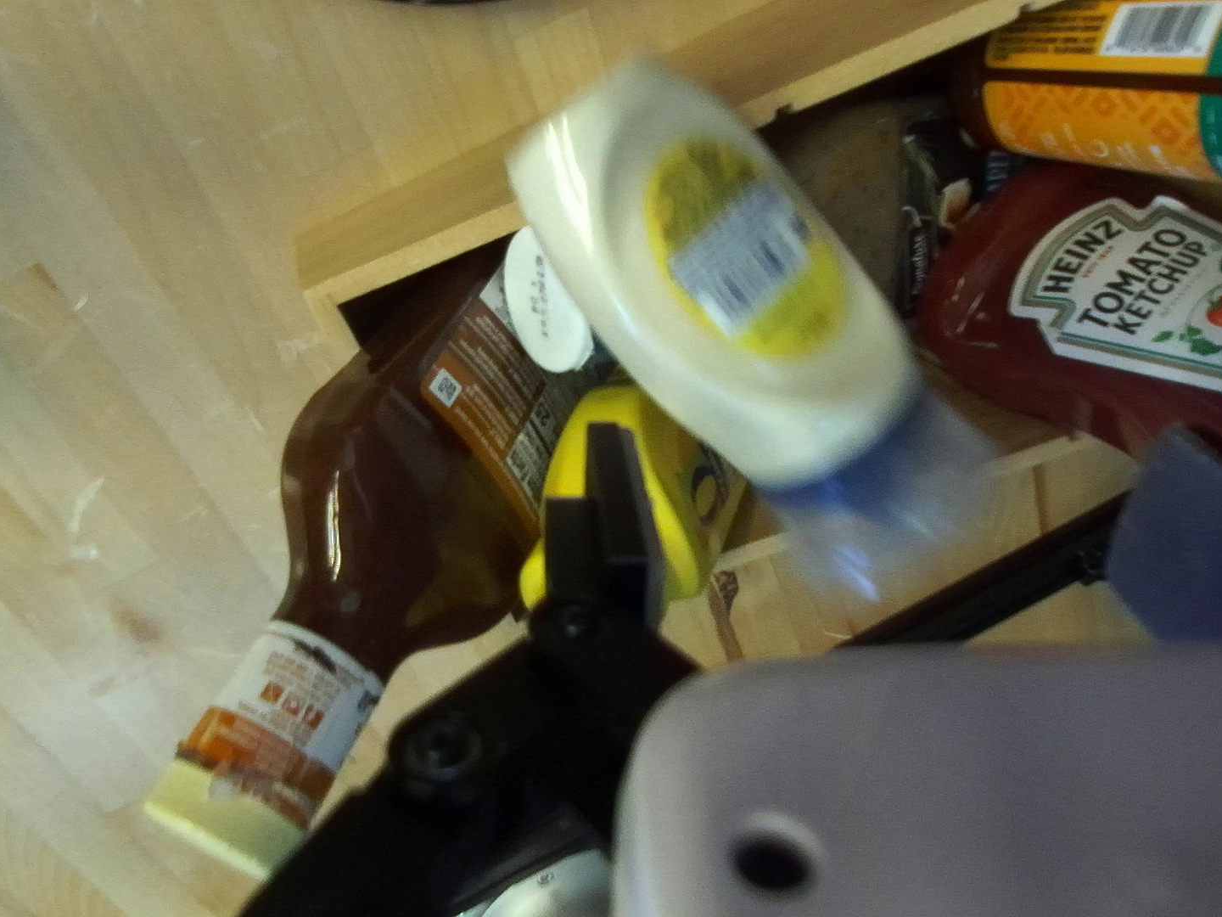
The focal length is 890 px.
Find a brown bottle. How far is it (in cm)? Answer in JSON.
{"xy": [423, 431], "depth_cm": 23.4}
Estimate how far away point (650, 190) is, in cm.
17.6
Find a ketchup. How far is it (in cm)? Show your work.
Position in the image: (1130, 317)
Opposite edges: (1121, 447), (1199, 208)
Apparent size = sqrt((1199 - 1121)^2 + (447 - 208)^2) = 251 px
True size: about 7.1 cm
Depth = focal length * true size / apparent size = 890 * 7.1 / 251 = 25.2 cm
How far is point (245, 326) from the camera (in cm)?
31.2
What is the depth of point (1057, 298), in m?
0.262
